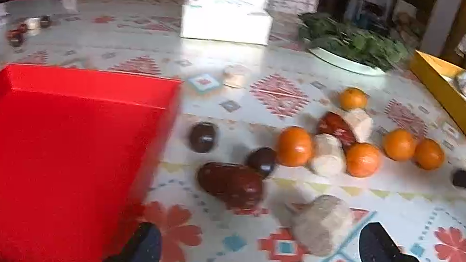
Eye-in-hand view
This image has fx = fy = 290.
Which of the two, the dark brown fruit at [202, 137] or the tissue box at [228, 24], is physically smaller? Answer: The dark brown fruit
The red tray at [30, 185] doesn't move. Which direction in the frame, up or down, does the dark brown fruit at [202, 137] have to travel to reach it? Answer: Down
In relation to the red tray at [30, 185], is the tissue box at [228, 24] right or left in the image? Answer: Right
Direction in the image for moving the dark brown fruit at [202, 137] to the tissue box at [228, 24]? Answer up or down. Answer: Up
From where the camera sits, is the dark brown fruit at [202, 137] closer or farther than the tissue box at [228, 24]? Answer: Closer
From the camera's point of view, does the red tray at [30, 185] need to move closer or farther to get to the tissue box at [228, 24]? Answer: Farther
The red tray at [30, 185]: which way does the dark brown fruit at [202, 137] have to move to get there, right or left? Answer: Left
